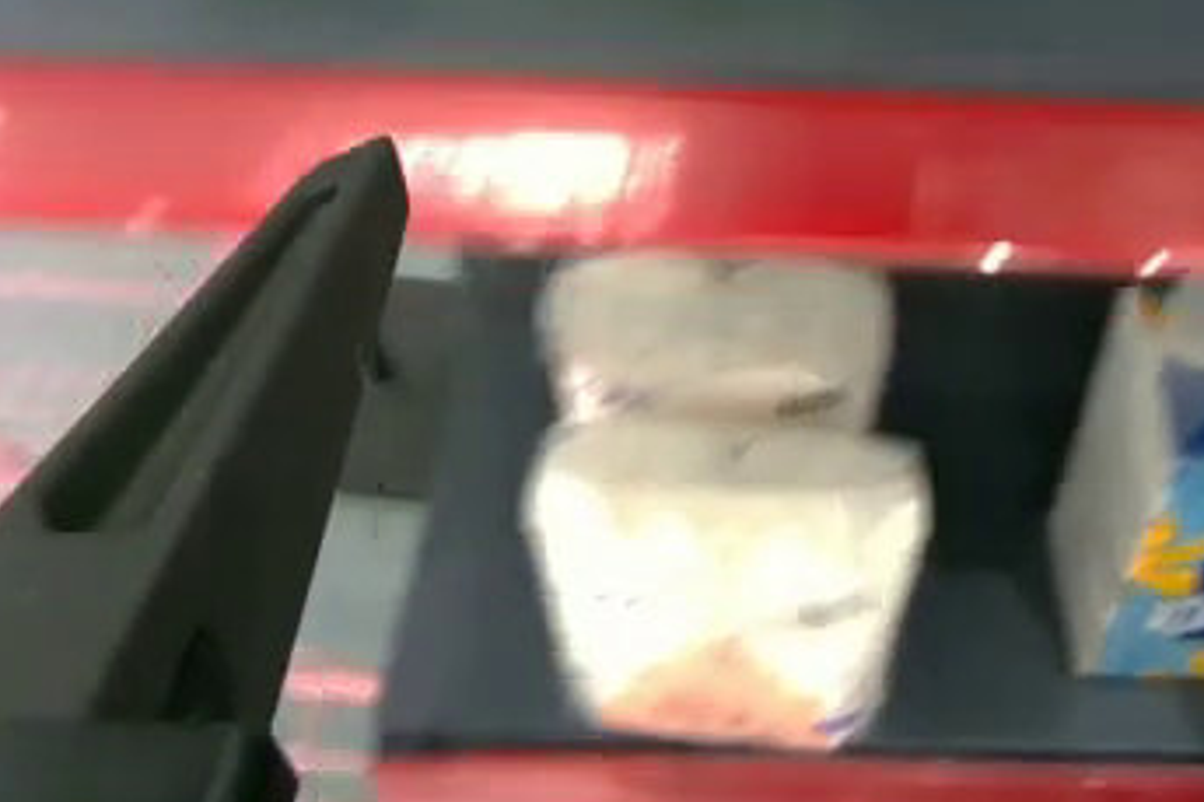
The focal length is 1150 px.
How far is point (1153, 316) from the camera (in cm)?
48.6
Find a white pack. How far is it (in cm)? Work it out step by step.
Position in the image: (726, 534)
Opposite edges: (541, 566), (904, 596)
Span in the image = √((904 - 541)² + (596 - 566)²) = 364 px
True span ≈ 15.0 cm
Depth = focal length · true span / span in the image = 1150 · 15.0 / 364 = 47.4 cm
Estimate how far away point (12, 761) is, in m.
0.062
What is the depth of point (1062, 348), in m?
0.703
